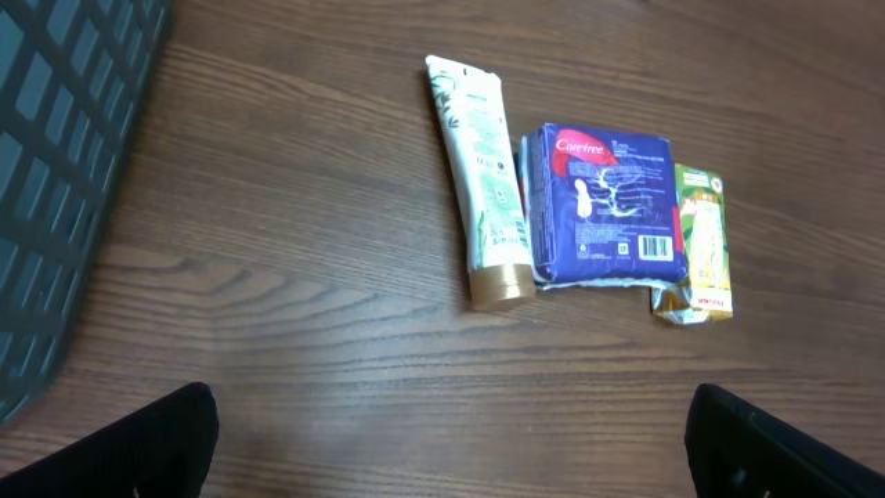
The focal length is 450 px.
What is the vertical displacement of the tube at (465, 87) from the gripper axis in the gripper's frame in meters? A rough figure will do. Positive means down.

-0.03

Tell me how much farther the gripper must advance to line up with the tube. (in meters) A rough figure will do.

0.32

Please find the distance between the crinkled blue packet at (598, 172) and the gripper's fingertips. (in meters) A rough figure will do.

0.30

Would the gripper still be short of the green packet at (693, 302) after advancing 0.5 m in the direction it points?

no

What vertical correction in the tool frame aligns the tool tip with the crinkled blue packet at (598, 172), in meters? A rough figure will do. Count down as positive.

0.03

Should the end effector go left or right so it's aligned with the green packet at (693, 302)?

right

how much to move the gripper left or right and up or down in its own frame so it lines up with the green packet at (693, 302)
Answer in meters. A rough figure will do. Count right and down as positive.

0.20, 0.13

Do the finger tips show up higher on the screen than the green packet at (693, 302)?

no

